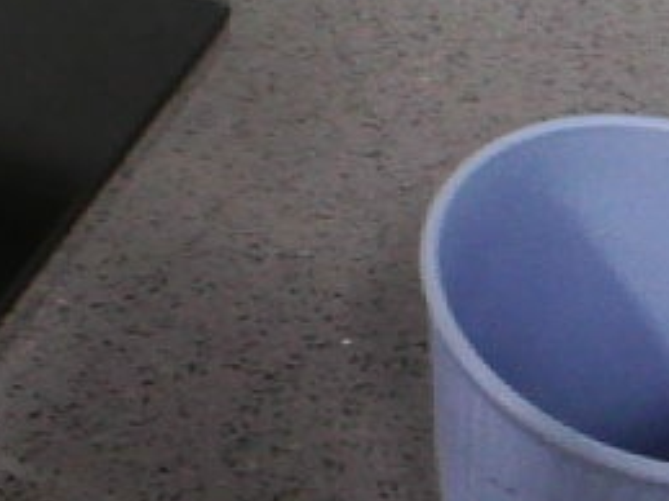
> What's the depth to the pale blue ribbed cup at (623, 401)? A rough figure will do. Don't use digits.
twenty-nine centimetres
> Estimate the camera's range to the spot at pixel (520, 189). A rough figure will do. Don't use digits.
twenty-five centimetres
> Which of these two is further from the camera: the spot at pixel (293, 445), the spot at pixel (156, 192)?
the spot at pixel (156, 192)
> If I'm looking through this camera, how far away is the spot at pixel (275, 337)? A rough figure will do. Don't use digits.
thirty-four centimetres
